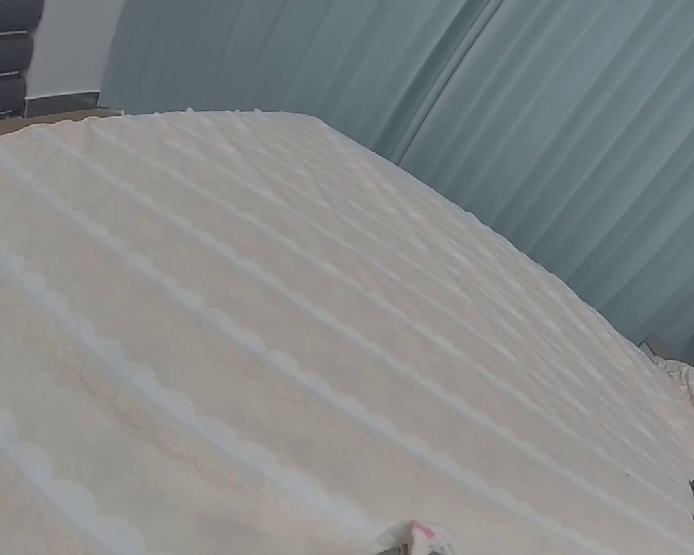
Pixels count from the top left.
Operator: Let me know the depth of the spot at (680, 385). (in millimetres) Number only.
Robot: 840
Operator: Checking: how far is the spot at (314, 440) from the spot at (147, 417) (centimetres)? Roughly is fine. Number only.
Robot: 10
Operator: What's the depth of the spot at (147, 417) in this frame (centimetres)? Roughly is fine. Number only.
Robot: 17
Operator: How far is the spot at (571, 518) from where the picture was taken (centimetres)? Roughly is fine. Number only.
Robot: 22
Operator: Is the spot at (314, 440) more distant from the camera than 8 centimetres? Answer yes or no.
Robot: Yes.
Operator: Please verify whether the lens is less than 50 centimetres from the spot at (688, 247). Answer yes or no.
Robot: No.
